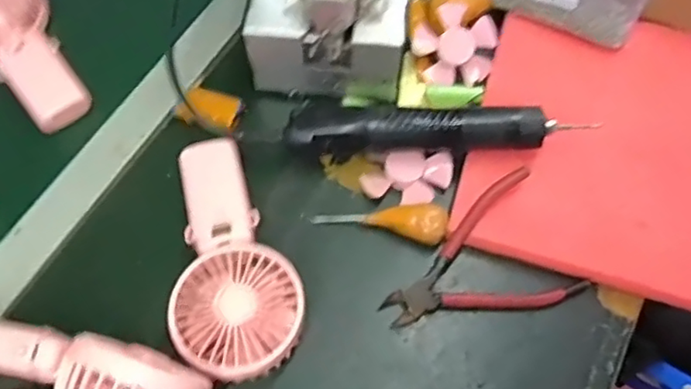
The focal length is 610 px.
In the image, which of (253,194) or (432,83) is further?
(432,83)

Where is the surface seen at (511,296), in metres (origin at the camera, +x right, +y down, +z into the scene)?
(0.123, 0.075, 0.449)

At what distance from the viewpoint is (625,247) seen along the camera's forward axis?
462 millimetres

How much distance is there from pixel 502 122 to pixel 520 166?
0.038 meters

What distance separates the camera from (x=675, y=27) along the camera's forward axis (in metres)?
0.537

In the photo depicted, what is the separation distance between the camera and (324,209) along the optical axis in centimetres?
48.3

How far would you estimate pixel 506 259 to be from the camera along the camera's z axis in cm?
46.2

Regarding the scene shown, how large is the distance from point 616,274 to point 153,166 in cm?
37.1

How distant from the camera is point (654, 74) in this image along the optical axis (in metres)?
0.516

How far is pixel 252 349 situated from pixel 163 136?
20.8 centimetres

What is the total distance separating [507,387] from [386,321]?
95 millimetres

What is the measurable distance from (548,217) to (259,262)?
8.82 inches

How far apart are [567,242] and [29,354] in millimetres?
381

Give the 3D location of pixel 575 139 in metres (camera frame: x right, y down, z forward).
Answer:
(0.187, -0.044, 0.495)

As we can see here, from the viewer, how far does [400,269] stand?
0.456 m

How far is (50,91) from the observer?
51.4cm

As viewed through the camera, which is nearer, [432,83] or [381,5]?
[381,5]

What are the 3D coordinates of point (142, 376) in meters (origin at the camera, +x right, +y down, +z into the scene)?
(-0.115, 0.103, 0.343)

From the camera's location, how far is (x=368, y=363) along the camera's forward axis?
1.423 ft

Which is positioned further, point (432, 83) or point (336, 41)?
point (432, 83)

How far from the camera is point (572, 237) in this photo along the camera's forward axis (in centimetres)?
46.7
